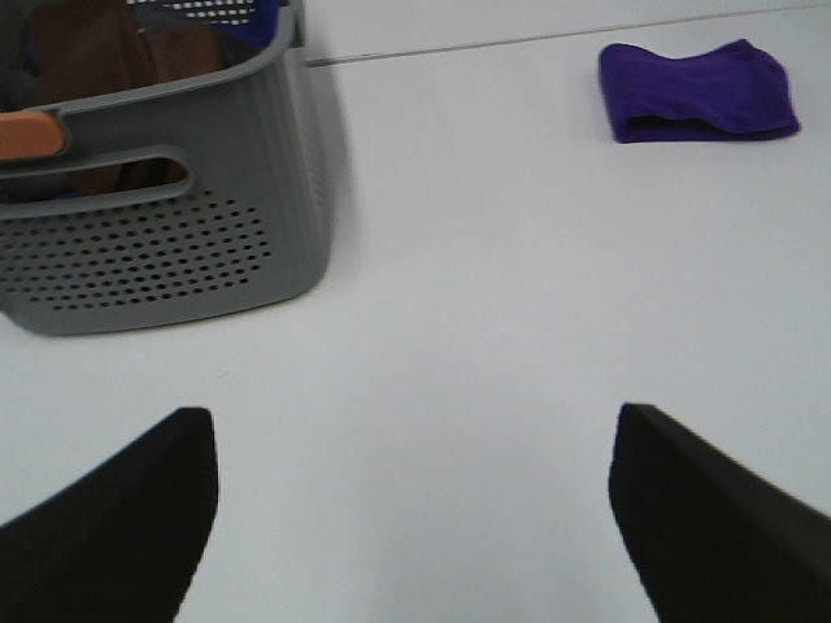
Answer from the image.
**Robot, how far forward along the gripper's axis is the basket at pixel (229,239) from your fingertips?**
Roughly 30.0 cm

**Figure out whether the basket lies left or right of the hand.**
Left

